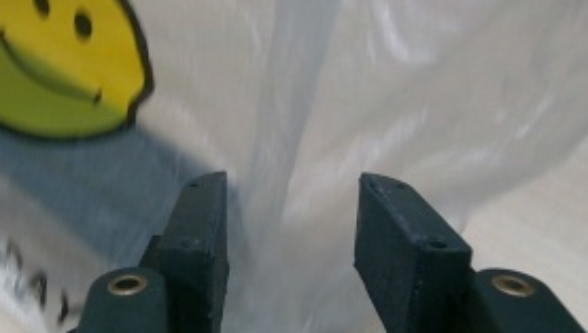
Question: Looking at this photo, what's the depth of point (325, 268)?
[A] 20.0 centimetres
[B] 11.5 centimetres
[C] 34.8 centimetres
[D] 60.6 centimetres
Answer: A

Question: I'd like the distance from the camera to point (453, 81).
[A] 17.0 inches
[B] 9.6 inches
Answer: B

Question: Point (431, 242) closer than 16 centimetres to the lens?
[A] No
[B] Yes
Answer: B

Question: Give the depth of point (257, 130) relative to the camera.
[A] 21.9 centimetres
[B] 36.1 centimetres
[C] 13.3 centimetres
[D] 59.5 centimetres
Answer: A

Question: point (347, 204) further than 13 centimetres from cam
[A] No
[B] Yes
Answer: B

